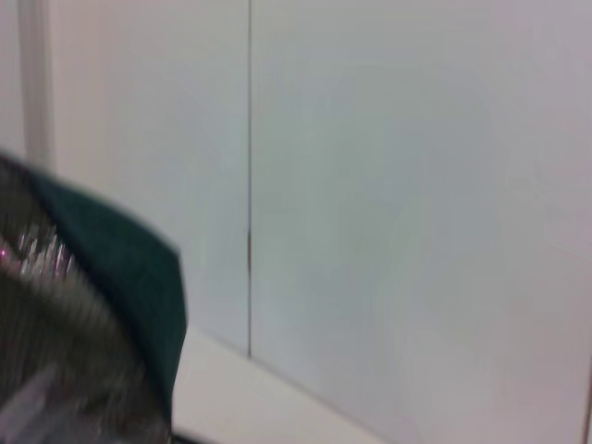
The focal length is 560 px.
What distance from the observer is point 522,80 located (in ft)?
0.998

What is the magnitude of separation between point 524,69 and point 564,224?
8.5 cm

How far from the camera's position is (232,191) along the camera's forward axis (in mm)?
558

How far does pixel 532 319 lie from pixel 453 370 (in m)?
0.073

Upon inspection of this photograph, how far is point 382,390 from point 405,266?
0.349 ft

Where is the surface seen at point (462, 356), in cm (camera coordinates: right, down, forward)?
(10.3, 8.6, 36.3)

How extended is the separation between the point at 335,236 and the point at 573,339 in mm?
190

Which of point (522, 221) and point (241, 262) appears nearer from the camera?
point (522, 221)

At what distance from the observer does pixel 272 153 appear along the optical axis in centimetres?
49.5

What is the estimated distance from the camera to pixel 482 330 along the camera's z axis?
348mm

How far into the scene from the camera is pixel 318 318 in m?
0.478

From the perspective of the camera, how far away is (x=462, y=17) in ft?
1.063

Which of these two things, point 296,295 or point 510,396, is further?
point 296,295

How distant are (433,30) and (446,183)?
0.092 metres

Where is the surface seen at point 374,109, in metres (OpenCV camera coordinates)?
(0.050, -0.079, 0.388)

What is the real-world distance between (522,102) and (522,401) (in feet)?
0.569

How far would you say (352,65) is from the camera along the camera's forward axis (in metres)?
0.397

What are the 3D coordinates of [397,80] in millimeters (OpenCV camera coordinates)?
(62, -93, 368)

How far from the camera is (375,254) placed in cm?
41.1

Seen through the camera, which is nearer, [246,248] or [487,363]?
[487,363]

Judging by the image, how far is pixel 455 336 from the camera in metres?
0.366
